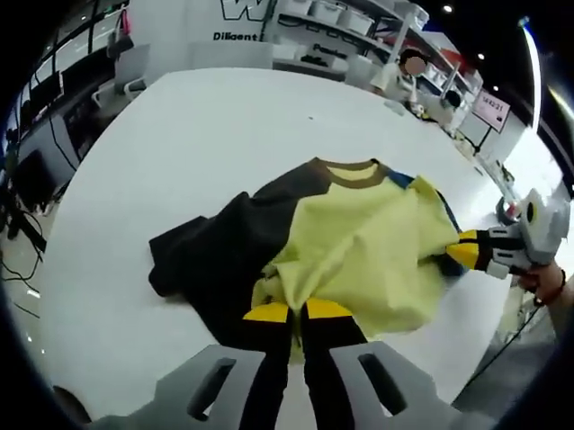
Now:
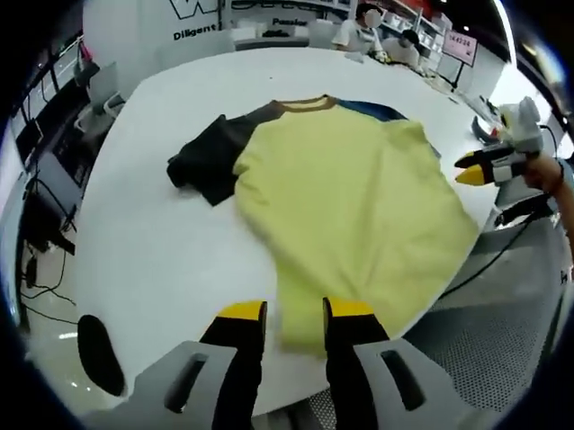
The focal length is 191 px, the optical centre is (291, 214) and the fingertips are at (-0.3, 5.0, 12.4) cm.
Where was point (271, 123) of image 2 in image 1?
[314, 200]
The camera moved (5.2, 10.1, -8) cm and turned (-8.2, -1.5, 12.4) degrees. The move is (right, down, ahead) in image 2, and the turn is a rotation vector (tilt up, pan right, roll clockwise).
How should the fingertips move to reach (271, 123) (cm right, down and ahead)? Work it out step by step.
Match in image 1: (314, 200)
Lens distortion: too large to triangulate
Estimated depth ≈ 25.8 cm
Right of the camera ≈ -3.0 cm
Down from the camera ≈ -13.4 cm
From the fingertips = (right, down, depth) - fingertips = (-3.0, -13.4, 25.8) - (-0.3, 5.0, 12.4) = (-2.7, -18.4, 13.4) cm
Would the fingertips close on that exact spot? no
